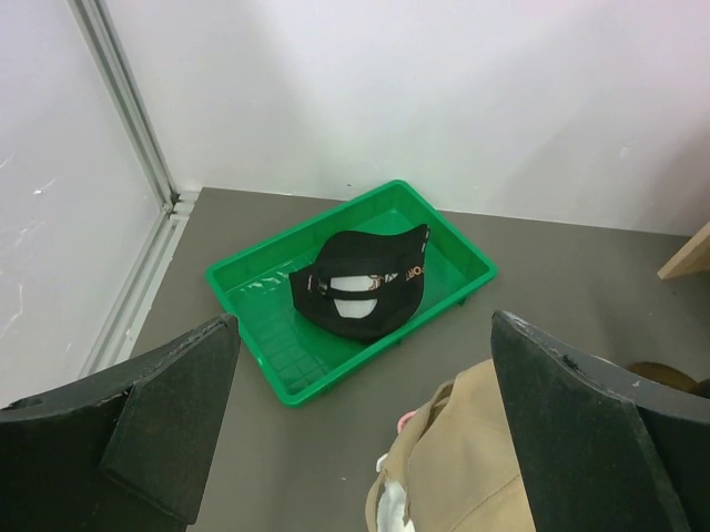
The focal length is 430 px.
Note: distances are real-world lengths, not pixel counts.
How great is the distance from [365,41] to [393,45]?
1.48 inches

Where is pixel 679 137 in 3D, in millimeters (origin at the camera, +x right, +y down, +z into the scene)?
(485, -196, 651)

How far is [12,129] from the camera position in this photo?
47.0 cm

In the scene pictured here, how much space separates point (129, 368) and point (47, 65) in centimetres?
58.1

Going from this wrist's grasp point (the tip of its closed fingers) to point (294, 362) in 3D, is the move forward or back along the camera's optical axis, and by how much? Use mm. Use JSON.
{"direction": "forward", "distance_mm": 460}

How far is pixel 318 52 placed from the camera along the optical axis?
0.594 meters

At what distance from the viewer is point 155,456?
0.091m

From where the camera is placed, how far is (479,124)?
0.664 metres

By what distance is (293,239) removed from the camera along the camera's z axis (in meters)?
0.689

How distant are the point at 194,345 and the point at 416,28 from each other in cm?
56.7

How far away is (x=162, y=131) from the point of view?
0.719m

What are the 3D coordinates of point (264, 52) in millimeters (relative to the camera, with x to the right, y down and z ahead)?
(-134, -299, 600)

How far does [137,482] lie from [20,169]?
0.551 metres

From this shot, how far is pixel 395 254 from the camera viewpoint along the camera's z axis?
2.235 ft

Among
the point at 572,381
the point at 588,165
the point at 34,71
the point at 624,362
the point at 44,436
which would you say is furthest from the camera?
the point at 588,165

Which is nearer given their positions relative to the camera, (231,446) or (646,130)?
(231,446)

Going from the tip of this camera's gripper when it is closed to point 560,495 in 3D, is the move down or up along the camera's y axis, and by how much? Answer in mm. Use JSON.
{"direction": "down", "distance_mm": 32}

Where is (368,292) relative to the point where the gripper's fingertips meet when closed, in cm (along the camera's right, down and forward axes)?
(1.2, 2.0, 52.8)

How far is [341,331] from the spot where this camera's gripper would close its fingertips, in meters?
0.440

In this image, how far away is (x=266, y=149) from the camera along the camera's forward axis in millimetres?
734

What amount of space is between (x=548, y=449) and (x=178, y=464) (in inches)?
3.47

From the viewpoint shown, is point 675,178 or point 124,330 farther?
point 675,178

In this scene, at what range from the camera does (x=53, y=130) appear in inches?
20.84

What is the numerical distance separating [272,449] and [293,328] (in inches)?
6.71

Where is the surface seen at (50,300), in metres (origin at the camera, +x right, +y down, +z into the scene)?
(-0.403, 0.044, 0.557)

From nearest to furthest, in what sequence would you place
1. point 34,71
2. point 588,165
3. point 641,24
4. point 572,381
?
point 572,381
point 34,71
point 641,24
point 588,165
